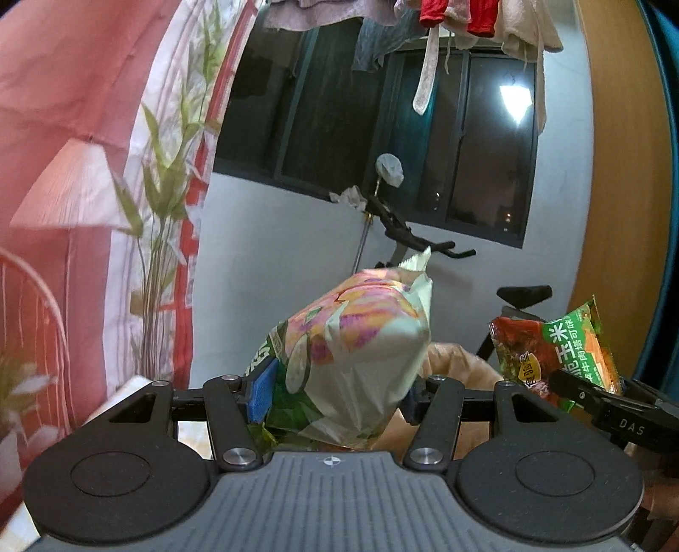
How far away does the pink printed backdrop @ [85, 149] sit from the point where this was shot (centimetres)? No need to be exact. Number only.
31

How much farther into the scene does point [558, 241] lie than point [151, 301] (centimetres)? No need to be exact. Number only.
55

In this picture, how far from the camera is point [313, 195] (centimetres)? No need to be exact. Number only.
159

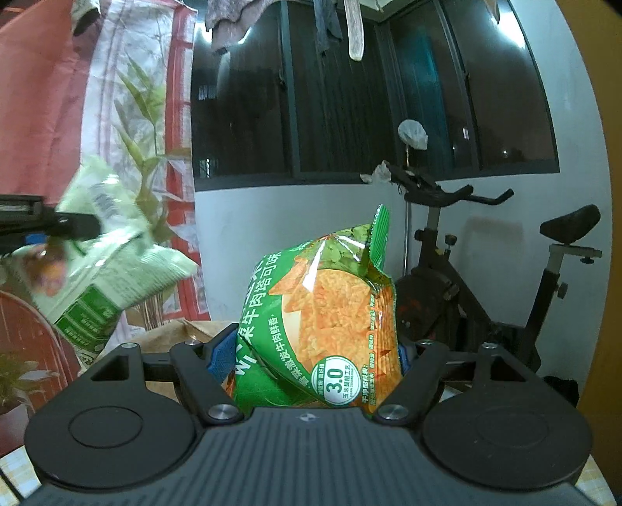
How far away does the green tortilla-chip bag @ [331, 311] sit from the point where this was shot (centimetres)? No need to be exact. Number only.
10

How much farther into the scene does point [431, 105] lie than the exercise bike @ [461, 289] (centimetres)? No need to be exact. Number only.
45

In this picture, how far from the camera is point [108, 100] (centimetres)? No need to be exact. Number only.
51

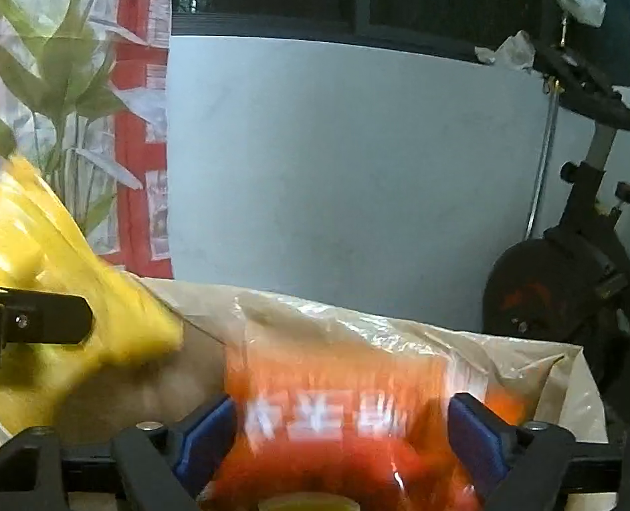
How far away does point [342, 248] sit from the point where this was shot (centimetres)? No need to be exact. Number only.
126

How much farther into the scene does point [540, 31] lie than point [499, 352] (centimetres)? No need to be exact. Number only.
121

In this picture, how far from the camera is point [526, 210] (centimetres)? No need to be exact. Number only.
146

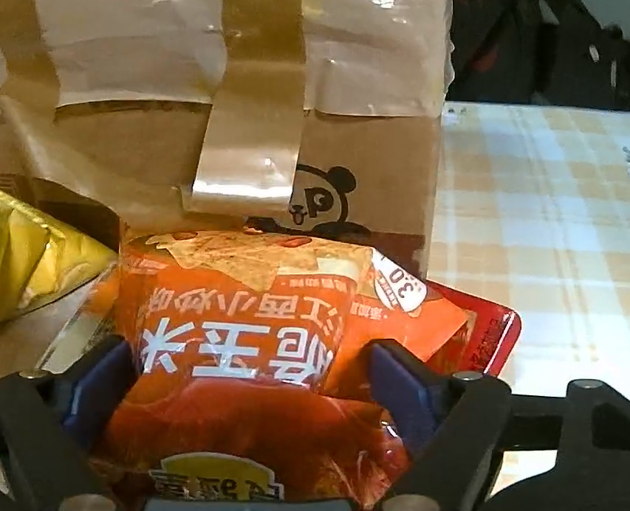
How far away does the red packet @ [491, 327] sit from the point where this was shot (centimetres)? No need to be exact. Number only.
19

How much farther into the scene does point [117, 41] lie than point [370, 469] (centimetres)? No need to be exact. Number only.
8

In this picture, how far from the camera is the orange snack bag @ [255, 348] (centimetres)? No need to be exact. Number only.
11

